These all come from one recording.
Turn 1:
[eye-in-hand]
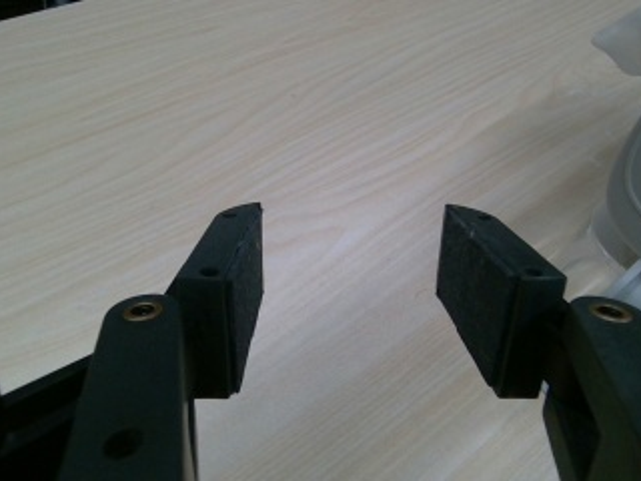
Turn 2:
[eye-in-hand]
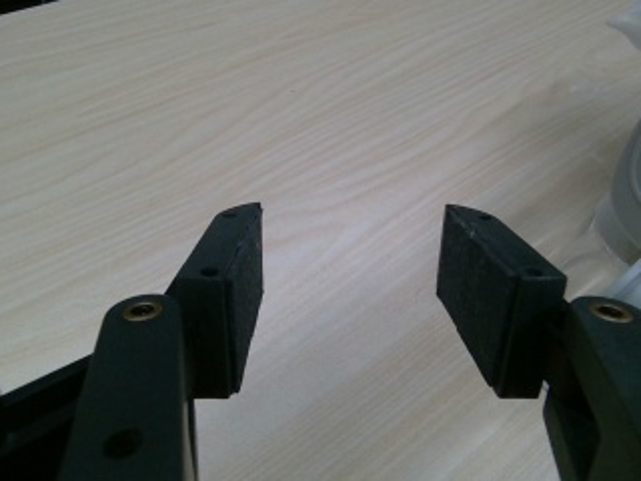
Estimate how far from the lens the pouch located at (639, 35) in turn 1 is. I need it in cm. 22.7
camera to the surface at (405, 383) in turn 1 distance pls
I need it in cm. 20.7
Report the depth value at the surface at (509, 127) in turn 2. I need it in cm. 31.4
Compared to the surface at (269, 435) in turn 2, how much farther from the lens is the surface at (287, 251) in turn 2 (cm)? 5.7
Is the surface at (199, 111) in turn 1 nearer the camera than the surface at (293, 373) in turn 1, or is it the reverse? surface at (293, 373) in turn 1
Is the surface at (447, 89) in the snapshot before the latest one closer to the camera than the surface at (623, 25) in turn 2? no
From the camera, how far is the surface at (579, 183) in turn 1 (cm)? 28.6
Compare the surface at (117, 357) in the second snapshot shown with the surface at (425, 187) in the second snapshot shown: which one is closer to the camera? surface at (117, 357) in the second snapshot shown
